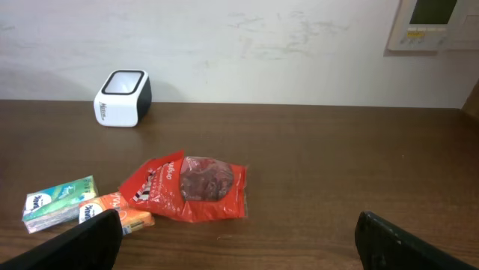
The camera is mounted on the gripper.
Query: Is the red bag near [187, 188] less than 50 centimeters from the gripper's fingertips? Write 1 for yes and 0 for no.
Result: 1
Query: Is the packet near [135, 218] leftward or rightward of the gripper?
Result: Hmm, left.
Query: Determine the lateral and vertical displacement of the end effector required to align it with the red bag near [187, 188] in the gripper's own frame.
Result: Shift 2.5 inches to the left and 4.7 inches down.
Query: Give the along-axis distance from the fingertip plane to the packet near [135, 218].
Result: Estimated 5.5 inches.
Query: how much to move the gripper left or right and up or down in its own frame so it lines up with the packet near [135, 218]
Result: The in-plane displacement from the gripper axis to the packet near [135, 218] amounts to 4.6 inches to the left and 5.2 inches down.
